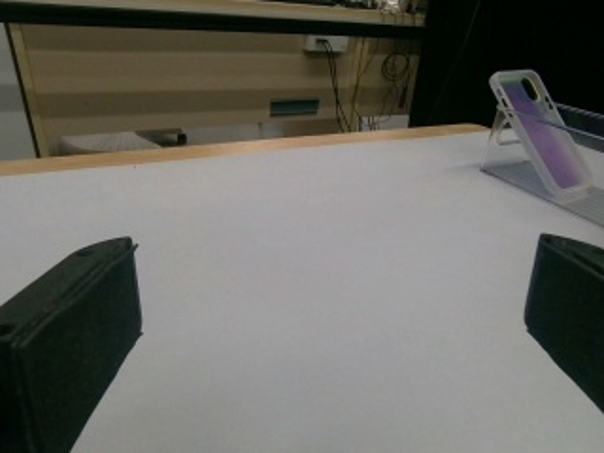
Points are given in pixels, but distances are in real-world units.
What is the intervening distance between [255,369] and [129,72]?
131.2 centimetres

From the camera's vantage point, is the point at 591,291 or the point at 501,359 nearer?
the point at 591,291

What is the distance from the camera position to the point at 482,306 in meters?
0.257

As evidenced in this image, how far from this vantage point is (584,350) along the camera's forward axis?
82 millimetres

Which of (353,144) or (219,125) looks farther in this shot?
(219,125)

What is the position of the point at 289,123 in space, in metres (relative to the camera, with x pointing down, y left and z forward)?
(-0.410, 0.050, 1.634)

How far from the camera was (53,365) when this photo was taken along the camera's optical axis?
6.1 cm

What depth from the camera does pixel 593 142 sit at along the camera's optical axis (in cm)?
39.4

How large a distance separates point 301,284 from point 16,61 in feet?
4.117

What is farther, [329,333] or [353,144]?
[353,144]

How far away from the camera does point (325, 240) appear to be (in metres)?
0.308

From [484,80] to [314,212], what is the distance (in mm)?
1212

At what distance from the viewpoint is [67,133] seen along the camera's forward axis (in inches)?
50.06

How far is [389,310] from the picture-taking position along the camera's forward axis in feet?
0.803

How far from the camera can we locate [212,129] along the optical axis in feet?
4.936

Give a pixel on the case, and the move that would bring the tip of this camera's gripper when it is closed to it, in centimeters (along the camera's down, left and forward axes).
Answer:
(540, 133), offset (-10.4, -24.0, 31.4)

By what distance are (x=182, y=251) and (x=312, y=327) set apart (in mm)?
108

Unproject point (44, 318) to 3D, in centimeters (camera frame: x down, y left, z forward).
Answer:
(1.4, 3.9, 6.0)
